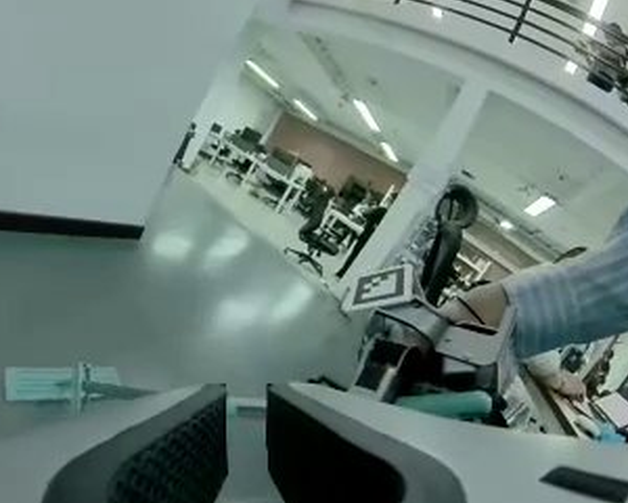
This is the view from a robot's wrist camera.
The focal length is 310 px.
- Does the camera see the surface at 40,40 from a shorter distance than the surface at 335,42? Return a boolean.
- true
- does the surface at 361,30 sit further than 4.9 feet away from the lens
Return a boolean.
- true
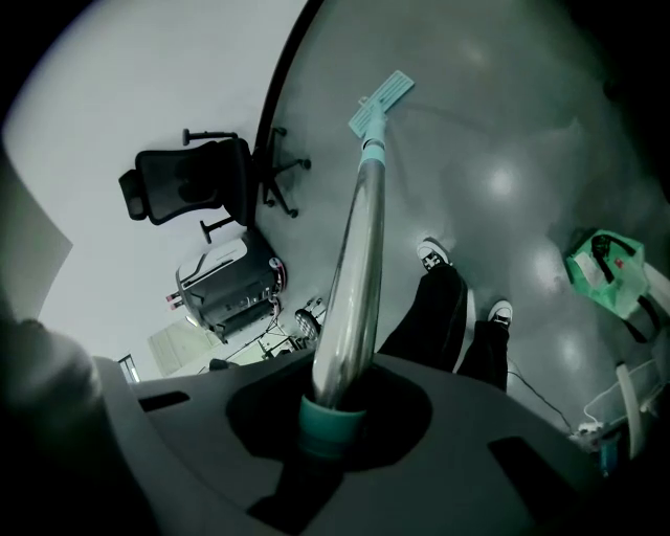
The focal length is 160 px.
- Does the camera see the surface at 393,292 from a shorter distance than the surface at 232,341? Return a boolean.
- true
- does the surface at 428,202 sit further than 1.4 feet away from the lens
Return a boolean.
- true
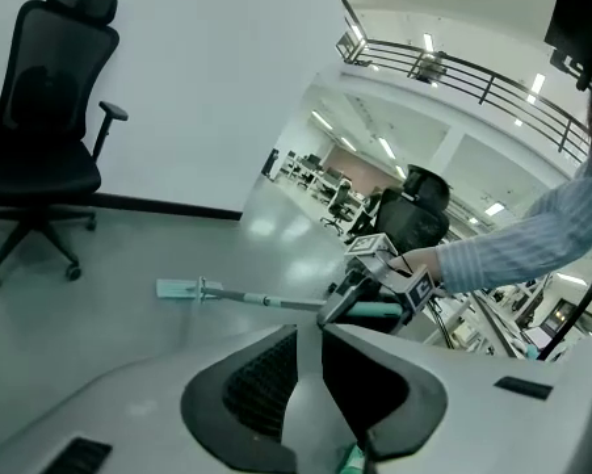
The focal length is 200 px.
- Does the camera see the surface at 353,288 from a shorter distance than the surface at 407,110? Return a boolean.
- true
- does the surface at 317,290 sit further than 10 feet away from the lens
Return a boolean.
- false
